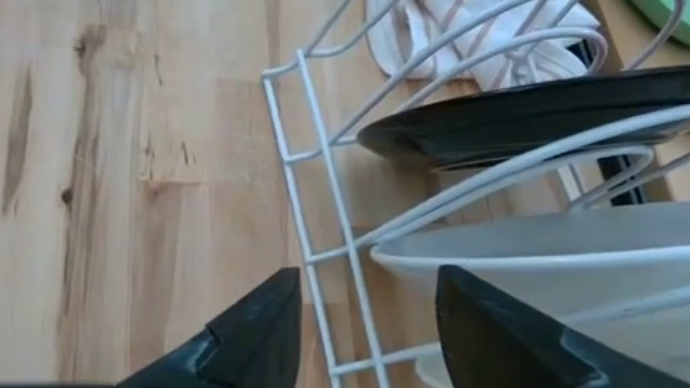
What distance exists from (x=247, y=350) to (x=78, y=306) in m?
0.236

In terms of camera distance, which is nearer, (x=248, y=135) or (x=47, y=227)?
(x=47, y=227)

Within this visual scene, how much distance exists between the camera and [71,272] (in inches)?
10.28

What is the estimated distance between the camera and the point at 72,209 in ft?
0.901

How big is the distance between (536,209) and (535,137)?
0.212m

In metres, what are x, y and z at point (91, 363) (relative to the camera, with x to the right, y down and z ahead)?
(-0.138, 0.092, 0.248)

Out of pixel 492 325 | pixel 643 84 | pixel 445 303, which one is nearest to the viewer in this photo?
pixel 492 325

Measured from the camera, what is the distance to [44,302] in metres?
0.250

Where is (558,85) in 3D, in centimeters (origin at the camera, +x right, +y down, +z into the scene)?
(8.8, -4.4, 20.1)

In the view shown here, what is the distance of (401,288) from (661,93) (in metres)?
0.195

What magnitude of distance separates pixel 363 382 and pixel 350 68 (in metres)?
0.243

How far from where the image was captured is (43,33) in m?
0.310

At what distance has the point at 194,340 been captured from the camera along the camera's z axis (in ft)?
0.226

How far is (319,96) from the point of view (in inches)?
14.79

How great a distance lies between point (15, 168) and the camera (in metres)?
0.271

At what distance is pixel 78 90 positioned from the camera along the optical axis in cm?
30.4

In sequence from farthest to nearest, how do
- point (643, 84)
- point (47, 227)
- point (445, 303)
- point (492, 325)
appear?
point (47, 227) > point (643, 84) > point (445, 303) > point (492, 325)

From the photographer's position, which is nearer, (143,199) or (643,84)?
(643,84)

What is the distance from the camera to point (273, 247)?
12.34 inches

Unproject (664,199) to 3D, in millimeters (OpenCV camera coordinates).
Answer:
(336, 6, 515)

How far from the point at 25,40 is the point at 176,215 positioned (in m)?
0.152

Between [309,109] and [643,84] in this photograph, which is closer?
[643,84]

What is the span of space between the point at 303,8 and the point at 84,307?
11.25 inches
